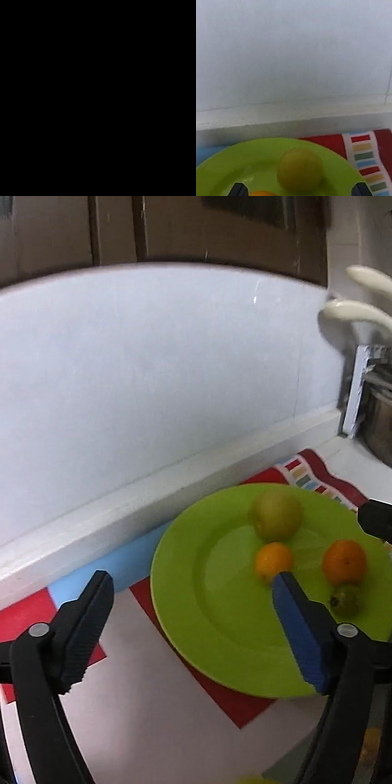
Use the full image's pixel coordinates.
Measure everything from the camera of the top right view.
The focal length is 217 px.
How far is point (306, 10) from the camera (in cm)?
21.3
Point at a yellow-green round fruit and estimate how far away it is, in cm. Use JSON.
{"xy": [299, 170], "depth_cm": 21.9}
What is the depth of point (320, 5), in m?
0.210
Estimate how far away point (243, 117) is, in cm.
28.1
